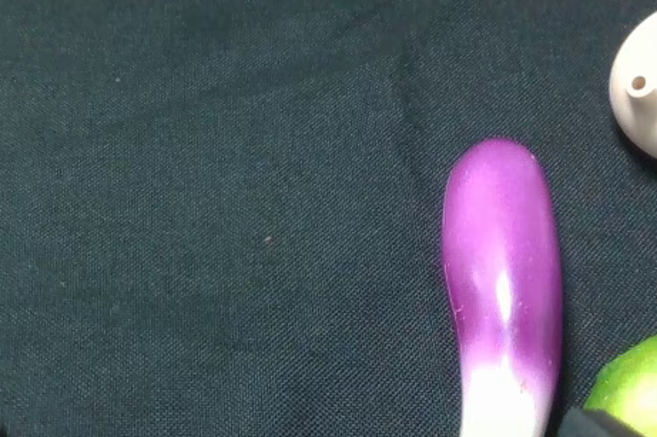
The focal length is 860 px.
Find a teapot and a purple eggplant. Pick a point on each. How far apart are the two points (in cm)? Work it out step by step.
Teapot: pixel (653, 84), depth ≈ 39.5 cm
Purple eggplant: pixel (502, 248), depth ≈ 36.9 cm
Offset in the image plane ≈ 10.6 cm
Depth offset = 39.5 − 36.9 = 2.6 cm
Distance = √(offset in the image plane² + depth offset²) = √(10.6² + 2.6²) = 10.9 cm
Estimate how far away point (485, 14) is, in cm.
49.6
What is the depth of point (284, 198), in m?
0.434
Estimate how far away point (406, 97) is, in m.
0.466
